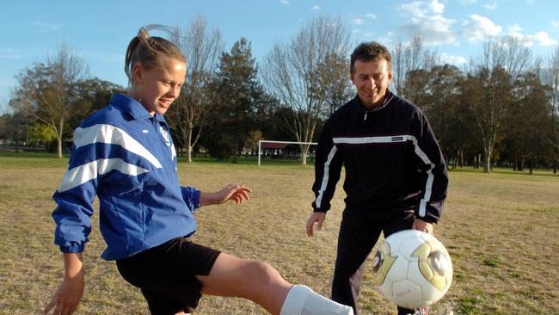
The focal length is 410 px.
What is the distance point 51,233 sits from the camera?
659 cm

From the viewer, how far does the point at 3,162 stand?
28.4 metres

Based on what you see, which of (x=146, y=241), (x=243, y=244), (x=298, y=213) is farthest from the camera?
(x=298, y=213)

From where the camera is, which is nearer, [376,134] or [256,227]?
[376,134]

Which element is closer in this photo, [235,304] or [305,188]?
[235,304]

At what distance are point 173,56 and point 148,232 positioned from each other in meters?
0.86

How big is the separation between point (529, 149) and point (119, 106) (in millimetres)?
56540

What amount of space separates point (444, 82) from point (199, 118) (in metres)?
30.2

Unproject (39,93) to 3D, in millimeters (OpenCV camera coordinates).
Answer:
(-24928, -6668, 42656)

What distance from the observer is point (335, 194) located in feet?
46.9

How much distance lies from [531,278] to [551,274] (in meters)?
0.42

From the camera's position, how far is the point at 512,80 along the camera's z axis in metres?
43.7

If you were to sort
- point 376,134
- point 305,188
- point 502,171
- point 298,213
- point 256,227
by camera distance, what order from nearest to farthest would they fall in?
point 376,134 → point 256,227 → point 298,213 → point 305,188 → point 502,171

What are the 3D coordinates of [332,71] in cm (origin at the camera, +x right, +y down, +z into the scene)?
(562, -918, 4353)

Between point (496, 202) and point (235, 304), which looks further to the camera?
point (496, 202)

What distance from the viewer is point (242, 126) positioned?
171 feet

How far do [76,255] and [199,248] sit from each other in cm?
49

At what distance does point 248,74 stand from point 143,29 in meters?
51.3

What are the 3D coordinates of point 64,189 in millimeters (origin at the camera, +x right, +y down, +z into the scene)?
(-872, 131, 1666)

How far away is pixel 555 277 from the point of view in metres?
4.97

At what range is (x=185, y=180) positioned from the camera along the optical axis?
1719 centimetres

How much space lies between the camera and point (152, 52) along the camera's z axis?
1.96 metres

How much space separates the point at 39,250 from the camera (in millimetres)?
5543
